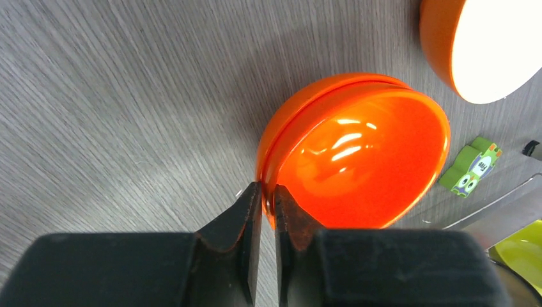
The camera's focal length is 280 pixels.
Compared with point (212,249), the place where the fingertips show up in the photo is higher.
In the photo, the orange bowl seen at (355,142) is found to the right of the gripper.
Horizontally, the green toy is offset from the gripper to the right.
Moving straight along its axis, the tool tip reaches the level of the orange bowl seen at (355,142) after 0.043 m.
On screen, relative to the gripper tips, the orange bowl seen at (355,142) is higher.
